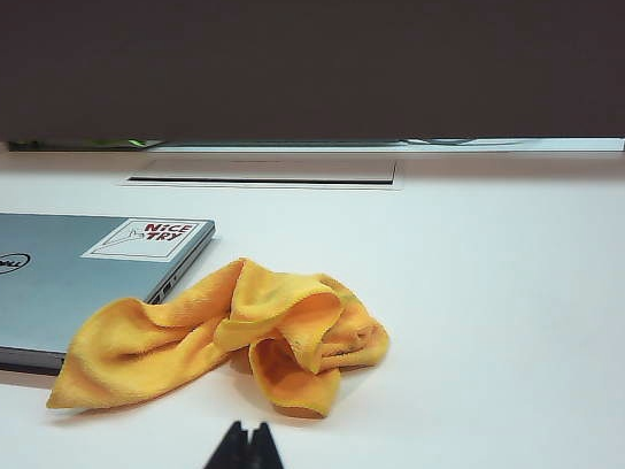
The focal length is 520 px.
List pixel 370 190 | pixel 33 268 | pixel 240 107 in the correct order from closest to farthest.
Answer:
1. pixel 33 268
2. pixel 370 190
3. pixel 240 107

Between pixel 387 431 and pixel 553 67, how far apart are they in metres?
0.551

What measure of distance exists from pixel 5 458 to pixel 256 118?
0.578 metres

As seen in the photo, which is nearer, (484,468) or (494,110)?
(484,468)

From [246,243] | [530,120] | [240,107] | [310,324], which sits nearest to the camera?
[310,324]

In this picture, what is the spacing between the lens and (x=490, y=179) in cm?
65.0

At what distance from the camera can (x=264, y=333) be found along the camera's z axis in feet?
1.067

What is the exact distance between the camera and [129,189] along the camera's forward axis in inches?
27.38

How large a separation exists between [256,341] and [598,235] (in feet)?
1.179

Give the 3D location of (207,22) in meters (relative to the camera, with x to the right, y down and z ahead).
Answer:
(-0.145, -0.292, 0.723)

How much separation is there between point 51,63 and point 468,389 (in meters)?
0.774

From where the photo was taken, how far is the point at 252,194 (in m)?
0.652

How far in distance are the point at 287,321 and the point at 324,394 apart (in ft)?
0.168

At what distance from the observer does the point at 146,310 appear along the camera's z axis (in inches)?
14.65

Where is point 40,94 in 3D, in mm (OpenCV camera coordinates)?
(-434, -223, 832)

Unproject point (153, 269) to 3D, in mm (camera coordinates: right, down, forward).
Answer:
(-138, 30, 450)

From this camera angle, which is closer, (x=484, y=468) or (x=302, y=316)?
(x=484, y=468)

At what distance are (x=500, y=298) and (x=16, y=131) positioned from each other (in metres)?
0.827

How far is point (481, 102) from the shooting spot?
70.6 cm

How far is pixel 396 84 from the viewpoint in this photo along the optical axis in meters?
0.715

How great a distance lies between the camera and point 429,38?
0.678 m

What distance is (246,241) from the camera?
53.5 centimetres

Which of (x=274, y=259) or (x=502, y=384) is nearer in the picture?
(x=502, y=384)
